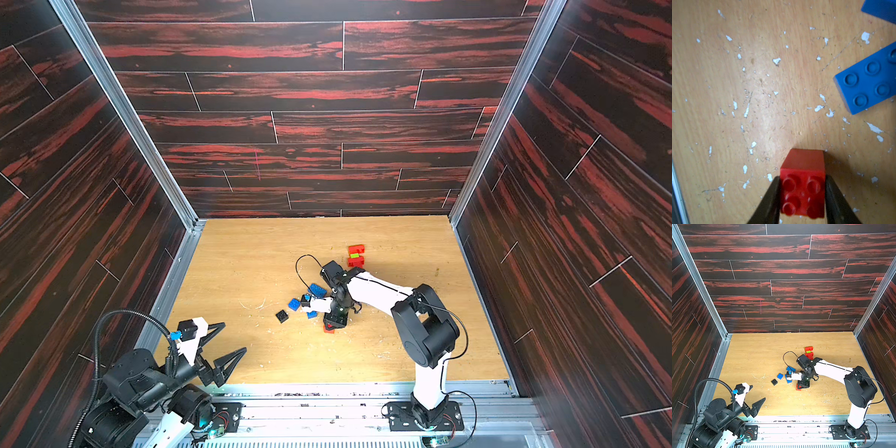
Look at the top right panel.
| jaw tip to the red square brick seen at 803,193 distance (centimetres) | 1.0 |
